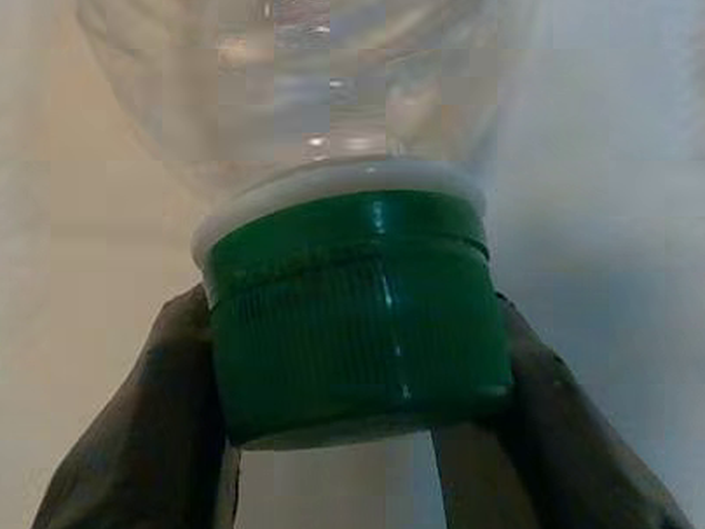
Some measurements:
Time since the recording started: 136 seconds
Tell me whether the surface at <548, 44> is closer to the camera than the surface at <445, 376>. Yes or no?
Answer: No
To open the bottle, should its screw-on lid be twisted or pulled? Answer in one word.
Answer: Twisted
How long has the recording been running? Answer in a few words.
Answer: 136 seconds
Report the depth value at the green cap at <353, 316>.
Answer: It's 66 mm away.
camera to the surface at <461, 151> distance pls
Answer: Roughly 133 mm from the viewpoint.
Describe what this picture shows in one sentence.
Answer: Two dark gripper fingers hold the ribbed green cap of a clear bottle against a pale, blurry background.
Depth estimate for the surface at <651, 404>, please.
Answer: About 122 mm from the camera.
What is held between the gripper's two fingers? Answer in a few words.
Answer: A bottle's green cap
